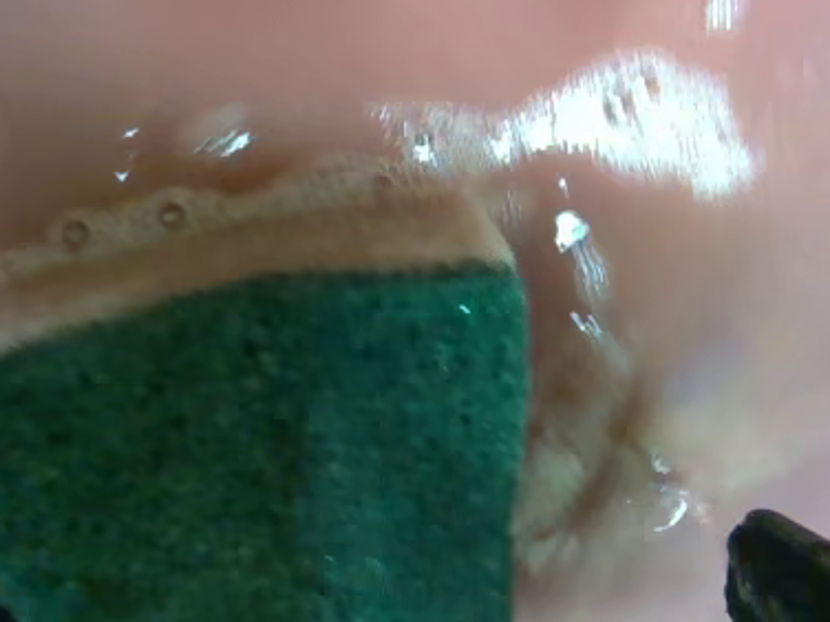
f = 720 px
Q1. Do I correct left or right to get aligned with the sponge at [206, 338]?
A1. Left.

